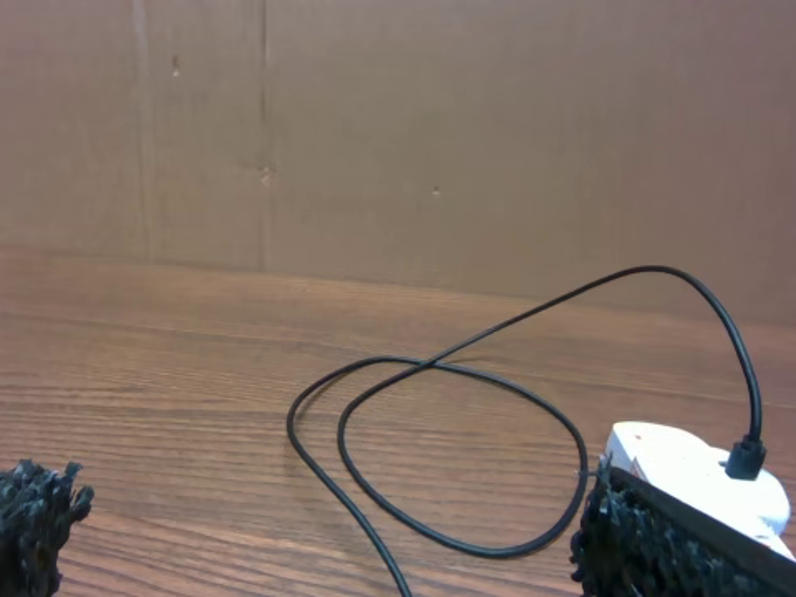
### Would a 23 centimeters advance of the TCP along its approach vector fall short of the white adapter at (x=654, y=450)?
no

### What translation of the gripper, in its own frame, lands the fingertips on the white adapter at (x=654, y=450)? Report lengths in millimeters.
right by 187 millimeters, then down by 139 millimeters, then forward by 175 millimeters

